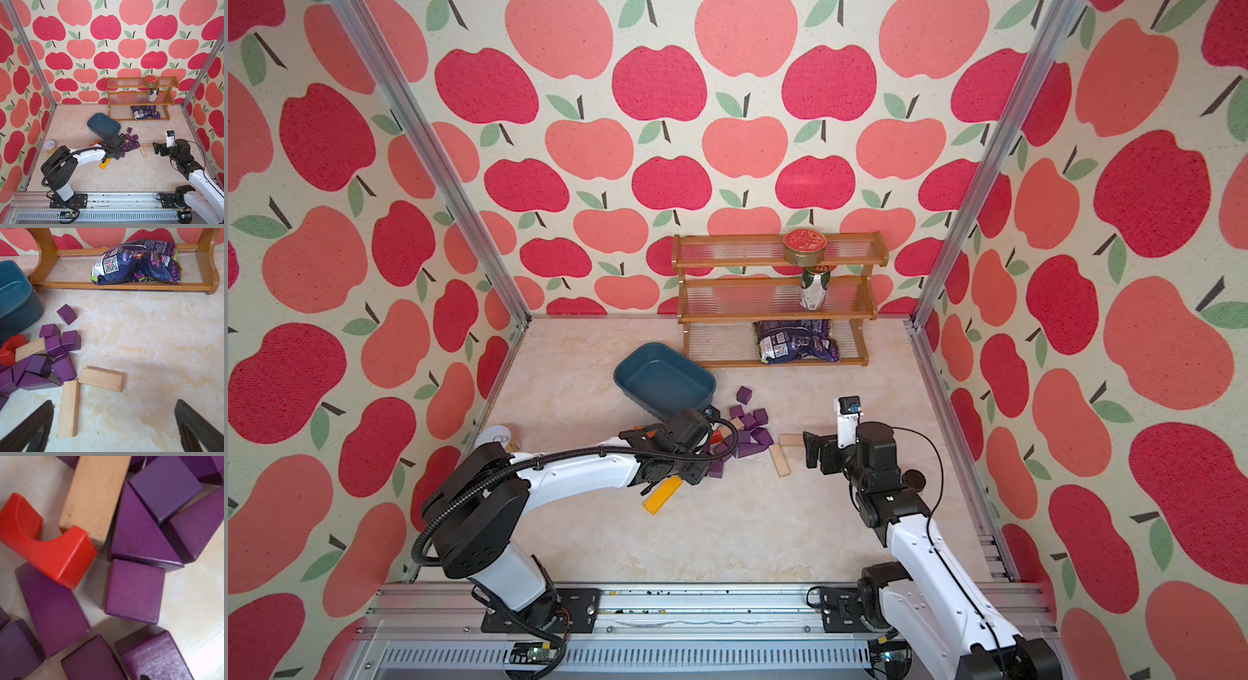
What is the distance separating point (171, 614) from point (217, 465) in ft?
0.30

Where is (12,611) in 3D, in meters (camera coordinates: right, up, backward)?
(-0.071, -0.029, -0.128)

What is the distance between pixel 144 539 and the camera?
11.4 centimetres

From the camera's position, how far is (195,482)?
0.12 m

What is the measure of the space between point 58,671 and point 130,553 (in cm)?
8.8

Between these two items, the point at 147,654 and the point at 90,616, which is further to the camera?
the point at 90,616

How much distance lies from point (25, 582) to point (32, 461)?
87 mm

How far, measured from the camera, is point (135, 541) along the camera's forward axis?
113mm

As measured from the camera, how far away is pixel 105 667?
4.16 inches

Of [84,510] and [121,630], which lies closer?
[84,510]

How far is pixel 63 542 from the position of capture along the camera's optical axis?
0.321 ft

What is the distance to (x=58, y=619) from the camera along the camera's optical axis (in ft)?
0.37

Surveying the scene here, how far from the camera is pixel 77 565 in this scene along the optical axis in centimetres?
10.5

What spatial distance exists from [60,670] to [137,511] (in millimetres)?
108

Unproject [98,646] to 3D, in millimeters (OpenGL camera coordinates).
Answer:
(-8, -41, -109)

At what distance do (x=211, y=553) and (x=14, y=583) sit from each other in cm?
13.8

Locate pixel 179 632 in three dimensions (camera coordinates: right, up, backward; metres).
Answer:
(0.043, -0.041, -0.139)

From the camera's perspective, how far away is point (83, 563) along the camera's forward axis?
111 millimetres

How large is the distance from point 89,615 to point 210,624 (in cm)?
8.0

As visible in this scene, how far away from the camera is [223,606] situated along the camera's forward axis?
0.472 feet

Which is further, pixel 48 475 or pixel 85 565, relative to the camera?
pixel 48 475
